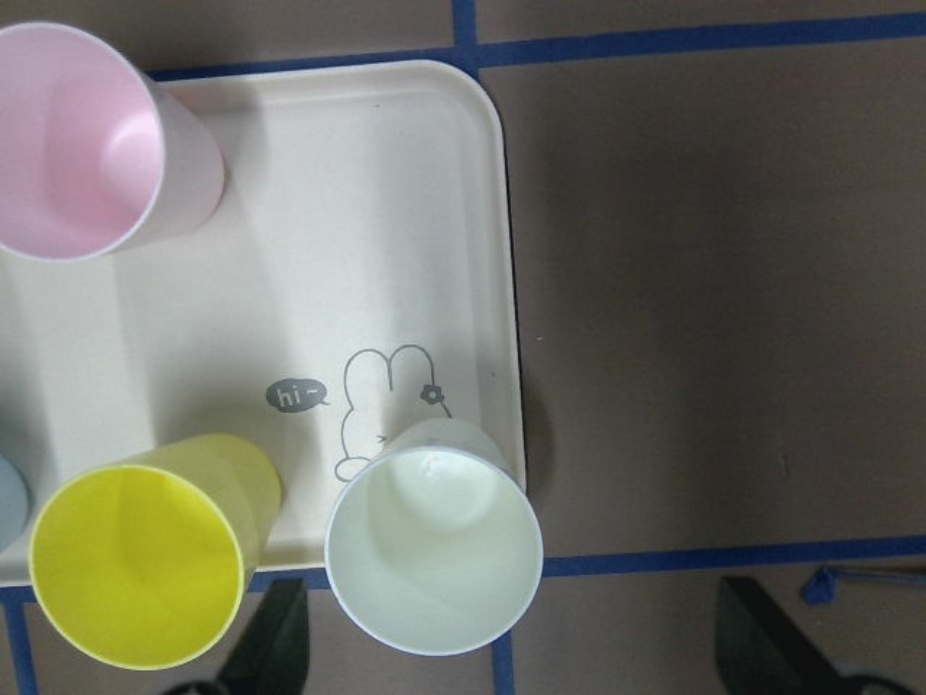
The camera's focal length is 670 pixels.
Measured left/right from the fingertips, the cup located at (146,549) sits 6 in to the left.
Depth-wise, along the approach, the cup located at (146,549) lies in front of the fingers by 5 in.
